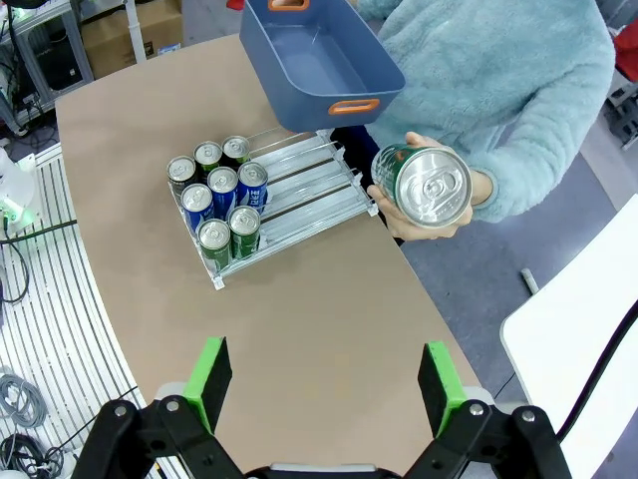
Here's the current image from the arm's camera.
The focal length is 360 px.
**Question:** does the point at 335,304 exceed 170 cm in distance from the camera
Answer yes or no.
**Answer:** No

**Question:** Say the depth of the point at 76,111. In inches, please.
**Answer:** 28.7

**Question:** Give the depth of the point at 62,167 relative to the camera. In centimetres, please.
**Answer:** 80.2

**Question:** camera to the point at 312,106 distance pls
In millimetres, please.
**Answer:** 464

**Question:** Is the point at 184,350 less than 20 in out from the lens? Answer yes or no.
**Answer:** No

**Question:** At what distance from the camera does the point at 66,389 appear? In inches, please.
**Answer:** 24.8

